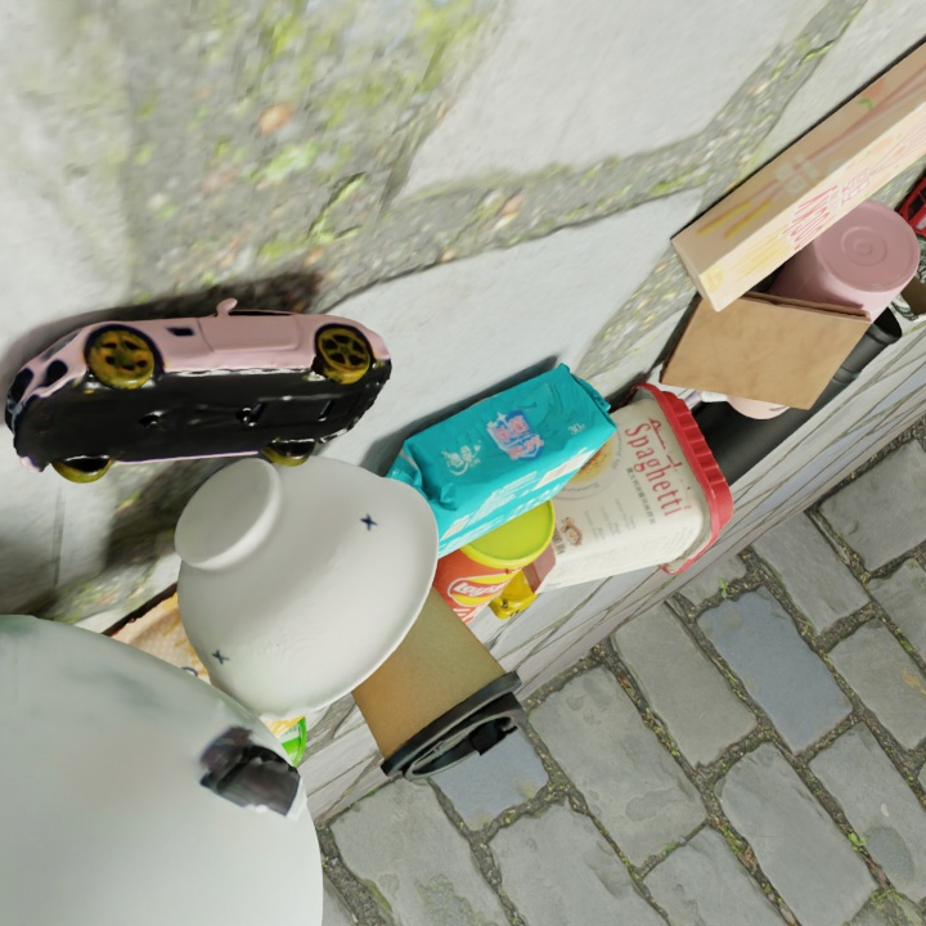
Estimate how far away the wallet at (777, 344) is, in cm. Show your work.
Opposite edges: (660, 381), (869, 320)
Real span across the view ~ 13.5 cm
Span in pixels = sqrt((869 - 660)**2 + (381 - 320)**2) = 218 px
Focal length ~ 1180 px
Distance = focal length * real span / span in pixels = 1180 * 13.5 / 218 = 73.1 cm
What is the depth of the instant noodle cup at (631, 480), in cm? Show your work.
Opposite edges: (674, 395), (535, 592)
Real span across the view ~ 16.0 cm
Span in pixels = sqrt((674 - 535)**2 + (592 - 395)**2) = 241 px
Distance = focal length * real span / span in pixels = 1180 * 16.0 / 241 = 78.3 cm
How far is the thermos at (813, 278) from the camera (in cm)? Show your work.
Opposite edges: (896, 211), (736, 406)
Real span across the view ~ 16.5 cm
Span in pixels = sqrt((896 - 736)**2 + (406 - 211)**2) = 252 px
Distance = focal length * real span / span in pixels = 1180 * 16.5 / 252 = 77.3 cm
